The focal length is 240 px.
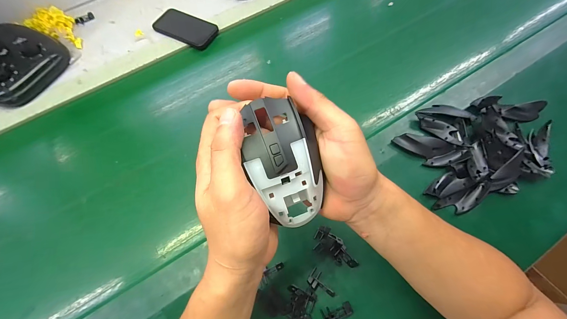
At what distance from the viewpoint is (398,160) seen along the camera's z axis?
0.42m

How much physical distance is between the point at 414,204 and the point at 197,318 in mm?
222

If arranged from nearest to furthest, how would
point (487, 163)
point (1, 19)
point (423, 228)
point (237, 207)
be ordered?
point (237, 207) < point (423, 228) < point (487, 163) < point (1, 19)

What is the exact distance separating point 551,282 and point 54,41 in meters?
1.28

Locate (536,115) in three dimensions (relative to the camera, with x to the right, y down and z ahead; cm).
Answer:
(45.9, -8.0, 43.6)

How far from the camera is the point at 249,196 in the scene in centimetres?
17.3

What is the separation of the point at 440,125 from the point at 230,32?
1.566 ft

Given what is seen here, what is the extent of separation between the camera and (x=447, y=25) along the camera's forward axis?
55.0 cm

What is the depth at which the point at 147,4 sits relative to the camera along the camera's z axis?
584mm

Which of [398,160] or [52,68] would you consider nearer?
[398,160]

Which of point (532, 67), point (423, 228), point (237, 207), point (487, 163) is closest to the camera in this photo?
point (237, 207)

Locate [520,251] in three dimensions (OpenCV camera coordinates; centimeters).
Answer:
(37.5, 14.5, 38.1)

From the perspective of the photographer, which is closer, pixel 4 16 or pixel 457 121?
pixel 457 121

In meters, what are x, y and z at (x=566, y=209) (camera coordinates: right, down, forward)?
(0.443, 0.078, 0.378)

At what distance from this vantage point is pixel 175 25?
1.793ft

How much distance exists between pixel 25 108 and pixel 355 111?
2.179ft

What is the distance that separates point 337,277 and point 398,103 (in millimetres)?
334

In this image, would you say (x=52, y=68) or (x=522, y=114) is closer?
(x=522, y=114)

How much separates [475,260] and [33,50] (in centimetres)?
79.9

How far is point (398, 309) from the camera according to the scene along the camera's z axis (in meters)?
0.37

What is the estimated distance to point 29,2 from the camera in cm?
57.9

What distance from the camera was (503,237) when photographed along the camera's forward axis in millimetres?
389

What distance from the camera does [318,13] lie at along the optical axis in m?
0.56
